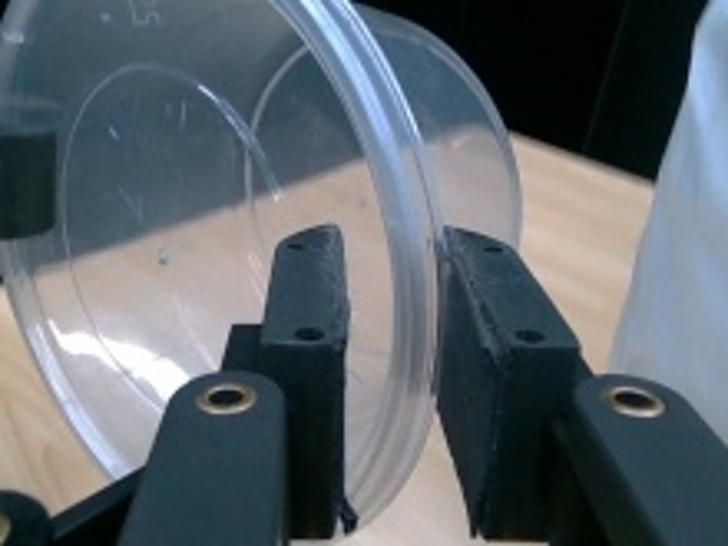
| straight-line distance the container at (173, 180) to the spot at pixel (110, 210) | 1.7 centimetres |
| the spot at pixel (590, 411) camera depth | 6.8 centimetres |
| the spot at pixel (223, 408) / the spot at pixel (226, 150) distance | 10.5 centimetres |
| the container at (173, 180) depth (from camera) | 16.5 centimetres |
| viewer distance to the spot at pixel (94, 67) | 14.9 centimetres |
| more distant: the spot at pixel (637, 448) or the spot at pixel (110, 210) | The spot at pixel (110, 210) |
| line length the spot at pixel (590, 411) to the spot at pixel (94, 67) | 12.6 centimetres |
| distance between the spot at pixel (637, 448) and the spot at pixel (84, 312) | 14.6 centimetres |
